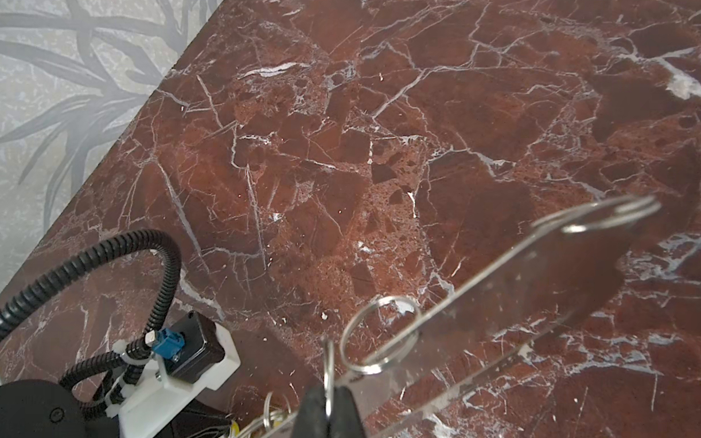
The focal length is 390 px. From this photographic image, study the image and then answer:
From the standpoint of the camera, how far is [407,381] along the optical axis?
0.32 m

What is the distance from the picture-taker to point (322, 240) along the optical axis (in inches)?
16.04

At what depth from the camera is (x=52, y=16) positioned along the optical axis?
0.54 meters

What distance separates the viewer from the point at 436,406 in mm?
312

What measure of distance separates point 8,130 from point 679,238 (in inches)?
32.35

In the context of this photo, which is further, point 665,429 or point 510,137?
point 510,137

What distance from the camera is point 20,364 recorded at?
19.29 inches

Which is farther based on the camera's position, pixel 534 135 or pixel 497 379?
pixel 534 135

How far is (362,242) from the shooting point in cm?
39.1

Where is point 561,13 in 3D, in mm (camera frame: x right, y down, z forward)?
(223, -207, 413)

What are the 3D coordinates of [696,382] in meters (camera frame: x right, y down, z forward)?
(0.221, 0.096, 0.276)

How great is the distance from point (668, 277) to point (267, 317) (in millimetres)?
331

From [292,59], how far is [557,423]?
48.0 cm

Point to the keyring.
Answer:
(542,231)

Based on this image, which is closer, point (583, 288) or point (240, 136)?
point (583, 288)

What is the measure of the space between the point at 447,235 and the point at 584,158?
0.13 metres

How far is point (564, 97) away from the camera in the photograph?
377mm

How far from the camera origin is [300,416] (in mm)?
82
